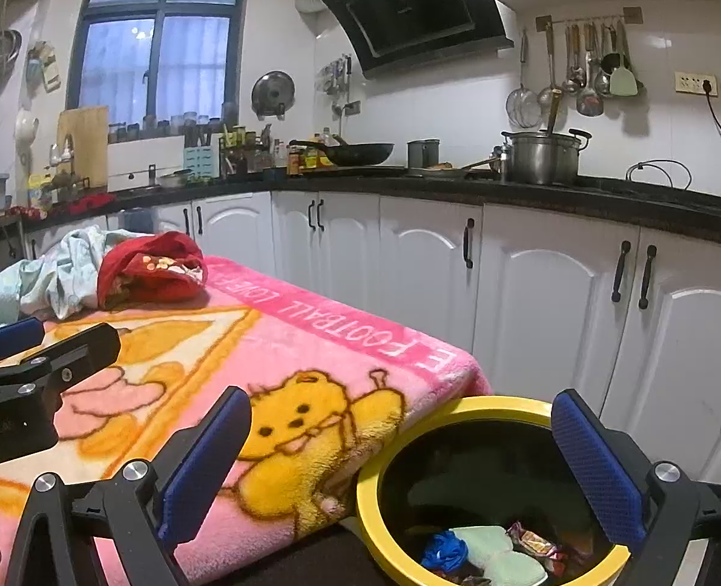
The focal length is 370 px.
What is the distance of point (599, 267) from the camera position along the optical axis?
2.111 ft

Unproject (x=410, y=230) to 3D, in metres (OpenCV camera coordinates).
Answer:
(0.146, -0.182, 1.074)

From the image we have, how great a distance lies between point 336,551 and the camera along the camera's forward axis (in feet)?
0.784

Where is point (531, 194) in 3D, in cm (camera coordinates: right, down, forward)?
(36.8, -21.6, 72.5)

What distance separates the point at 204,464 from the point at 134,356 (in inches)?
16.64

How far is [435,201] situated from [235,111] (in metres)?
1.727

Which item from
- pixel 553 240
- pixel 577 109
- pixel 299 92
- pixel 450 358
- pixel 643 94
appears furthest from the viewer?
pixel 299 92

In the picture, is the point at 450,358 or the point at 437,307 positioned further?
the point at 437,307

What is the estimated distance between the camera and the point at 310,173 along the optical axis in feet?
5.168

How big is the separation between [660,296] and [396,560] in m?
0.666

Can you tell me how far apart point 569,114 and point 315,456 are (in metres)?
1.349

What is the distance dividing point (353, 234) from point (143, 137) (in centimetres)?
154.4

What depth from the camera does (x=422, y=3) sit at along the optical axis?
3.982ft

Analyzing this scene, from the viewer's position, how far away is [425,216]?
1016 millimetres

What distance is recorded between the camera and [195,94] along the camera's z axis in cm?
199.0

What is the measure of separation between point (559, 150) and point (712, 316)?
2.231 feet

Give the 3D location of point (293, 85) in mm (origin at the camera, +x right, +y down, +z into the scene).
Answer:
(-471, -1362, 2158)

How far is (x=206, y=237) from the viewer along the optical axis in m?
1.626

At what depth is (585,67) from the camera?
3.098 ft

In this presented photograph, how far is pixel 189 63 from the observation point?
74.77 inches

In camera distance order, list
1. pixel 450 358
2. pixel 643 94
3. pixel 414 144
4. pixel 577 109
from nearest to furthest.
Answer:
1. pixel 450 358
2. pixel 643 94
3. pixel 577 109
4. pixel 414 144

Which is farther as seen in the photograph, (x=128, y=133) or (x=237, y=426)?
(x=128, y=133)

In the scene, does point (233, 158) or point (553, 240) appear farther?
point (233, 158)
